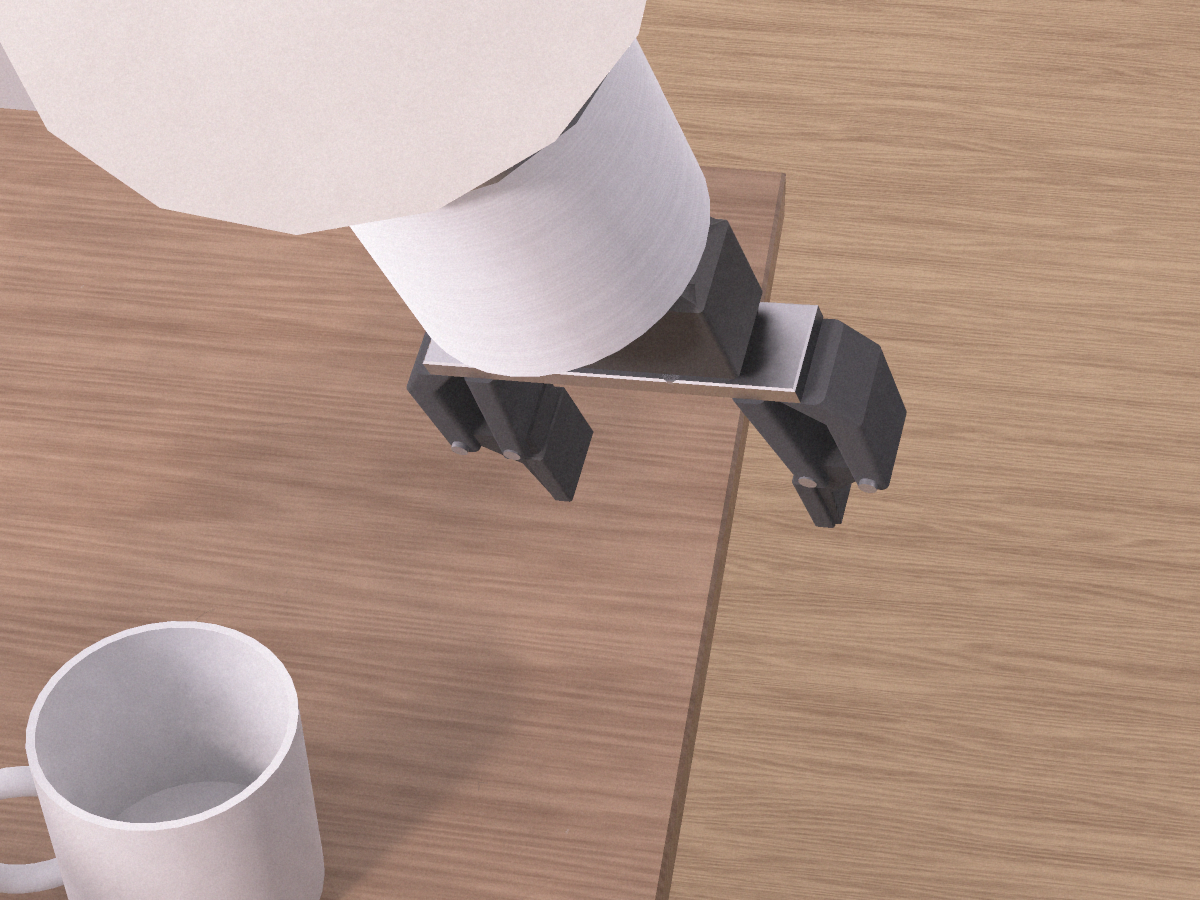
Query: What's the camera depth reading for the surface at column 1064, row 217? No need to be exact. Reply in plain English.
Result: Around 2.50 m.
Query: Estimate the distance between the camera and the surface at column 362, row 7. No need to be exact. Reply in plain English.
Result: I'd say 0.37 m.
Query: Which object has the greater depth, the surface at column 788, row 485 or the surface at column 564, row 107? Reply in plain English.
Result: The surface at column 788, row 485 is further.
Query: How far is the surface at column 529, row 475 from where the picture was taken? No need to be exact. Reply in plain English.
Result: Looks like 0.98 m.
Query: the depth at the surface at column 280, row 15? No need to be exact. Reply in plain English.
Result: About 0.37 m.
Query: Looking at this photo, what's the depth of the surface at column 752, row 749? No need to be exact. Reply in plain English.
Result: Roughly 1.99 m from the viewpoint.
